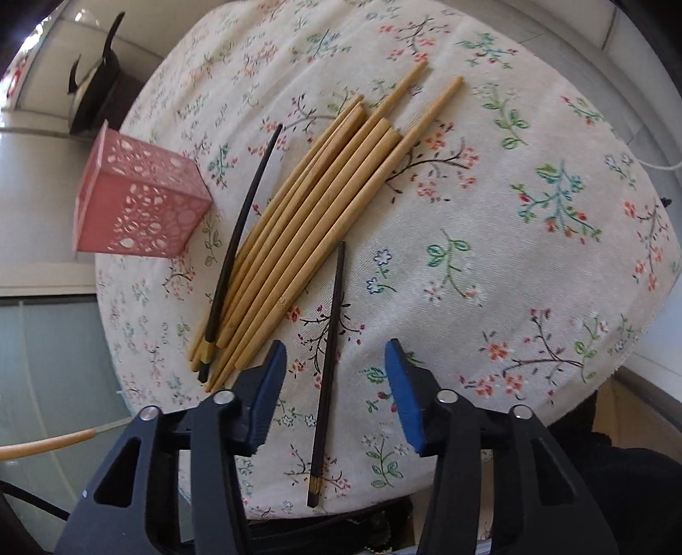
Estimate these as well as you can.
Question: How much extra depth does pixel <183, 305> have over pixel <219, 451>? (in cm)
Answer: 15.0 centimeters

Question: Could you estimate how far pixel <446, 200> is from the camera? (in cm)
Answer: 12.1 centimeters

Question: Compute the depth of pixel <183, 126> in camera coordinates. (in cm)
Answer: 21.3 centimeters

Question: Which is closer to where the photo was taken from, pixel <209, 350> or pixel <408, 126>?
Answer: pixel <408, 126>

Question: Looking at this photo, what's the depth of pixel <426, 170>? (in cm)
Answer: 12.4 centimeters

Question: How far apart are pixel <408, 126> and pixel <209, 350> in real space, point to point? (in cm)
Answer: 19.9 centimeters

